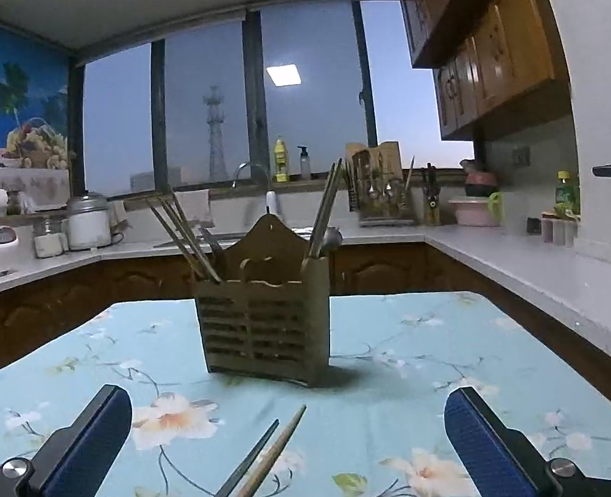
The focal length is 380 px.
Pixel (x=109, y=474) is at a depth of 0.23 m.
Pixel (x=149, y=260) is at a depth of 1.54 m.
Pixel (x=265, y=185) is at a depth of 2.01 m.
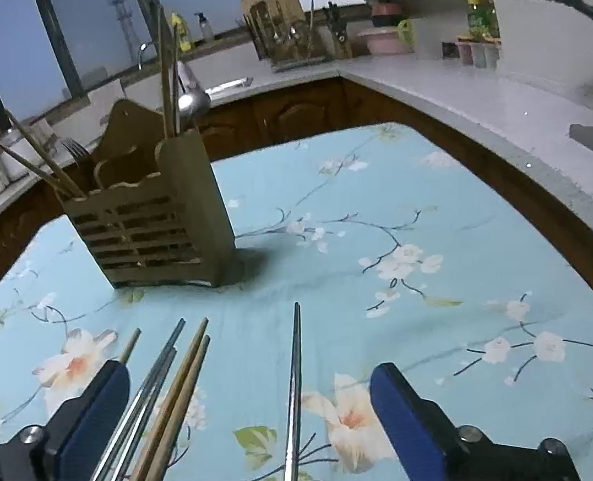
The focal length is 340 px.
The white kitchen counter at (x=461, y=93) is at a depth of 0.53 m.
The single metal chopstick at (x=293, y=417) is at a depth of 0.18 m.
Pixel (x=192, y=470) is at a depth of 0.16 m.
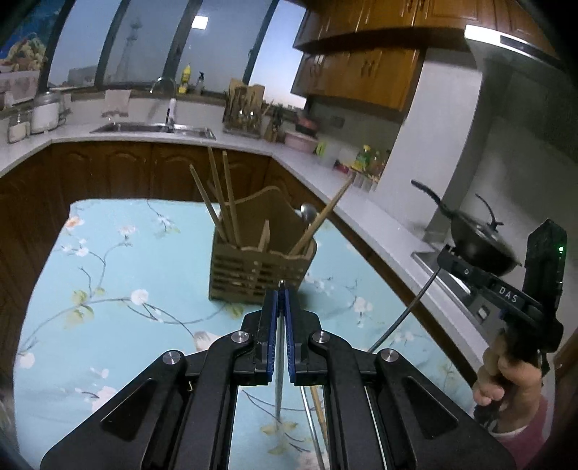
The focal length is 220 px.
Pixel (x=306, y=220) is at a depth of 0.37 m.
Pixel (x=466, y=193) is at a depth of 0.74 m.
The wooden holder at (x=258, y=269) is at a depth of 0.33 m.
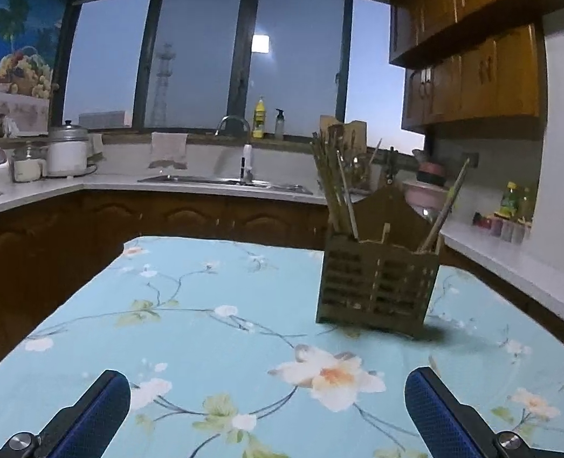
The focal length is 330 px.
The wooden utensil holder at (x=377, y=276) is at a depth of 0.39 m.
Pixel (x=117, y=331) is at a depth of 0.33 m.
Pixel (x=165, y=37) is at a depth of 1.92 m.
